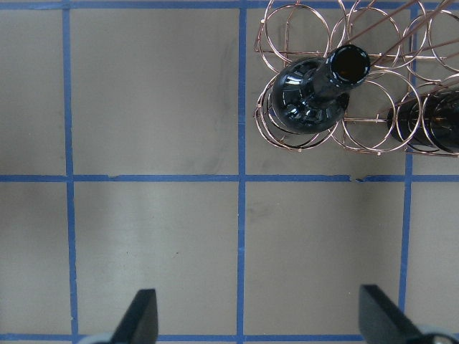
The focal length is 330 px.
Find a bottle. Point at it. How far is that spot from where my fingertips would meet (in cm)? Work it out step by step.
Where the fingertips would meet: pixel (256, 294), depth ~ 16.0 cm
Bottle: pixel (310, 96), depth ~ 27.3 cm
Forward = object depth - fingertip depth = 27.3 - 16.0 = 11.3 cm
Right of the fingertips ~ 5.2 cm
Down from the fingertips ~ -12.1 cm
Straight-line distance = sqrt(forward**2 + right**2 + down**2) = sqrt(11.3**2 + 5.2**2 + (-12.1)**2) = 17.4 cm
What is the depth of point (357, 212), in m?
0.475
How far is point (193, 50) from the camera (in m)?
0.457
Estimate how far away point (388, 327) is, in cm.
11.8
